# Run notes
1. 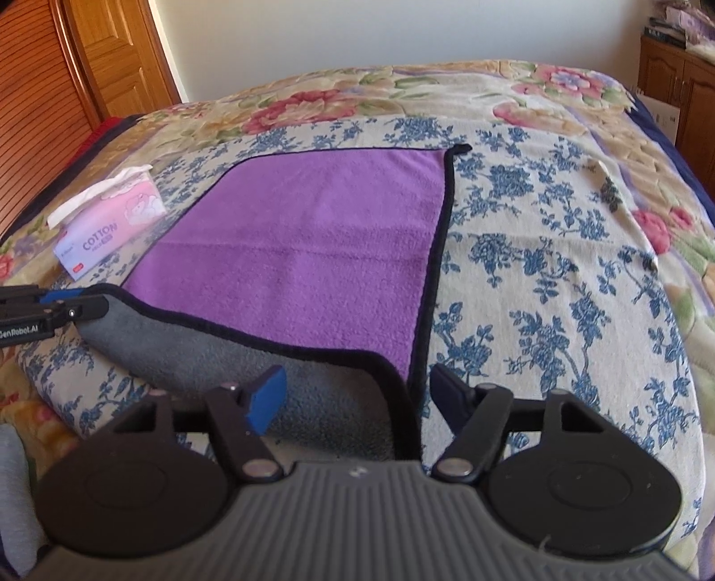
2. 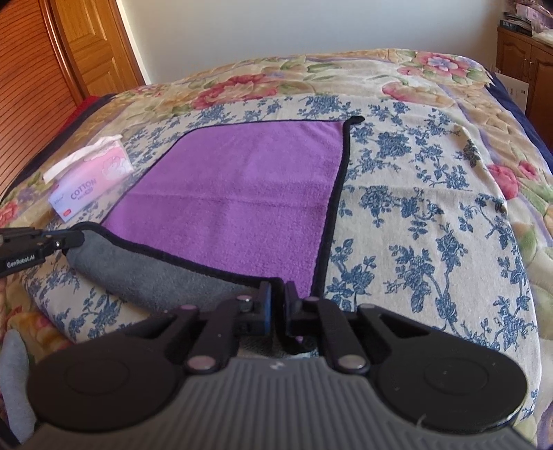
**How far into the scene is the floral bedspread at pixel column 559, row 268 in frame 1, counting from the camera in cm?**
approximately 20.3 cm

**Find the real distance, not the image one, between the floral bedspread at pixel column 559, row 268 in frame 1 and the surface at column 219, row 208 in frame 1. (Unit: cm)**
approximately 32.3 cm

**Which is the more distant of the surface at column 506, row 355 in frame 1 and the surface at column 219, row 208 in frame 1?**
the surface at column 219, row 208 in frame 1

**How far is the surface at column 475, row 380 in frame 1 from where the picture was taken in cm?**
approximately 16.4 cm

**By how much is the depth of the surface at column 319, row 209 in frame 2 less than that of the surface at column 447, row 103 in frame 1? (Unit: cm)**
27.5 cm

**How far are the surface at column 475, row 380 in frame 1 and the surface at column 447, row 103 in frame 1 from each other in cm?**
approximately 51.8 cm

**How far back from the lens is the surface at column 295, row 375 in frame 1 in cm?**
approximately 16.3 cm

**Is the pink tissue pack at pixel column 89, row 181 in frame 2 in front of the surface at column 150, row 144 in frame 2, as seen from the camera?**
yes

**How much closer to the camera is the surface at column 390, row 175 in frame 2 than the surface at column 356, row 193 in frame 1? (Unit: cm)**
4.4 cm

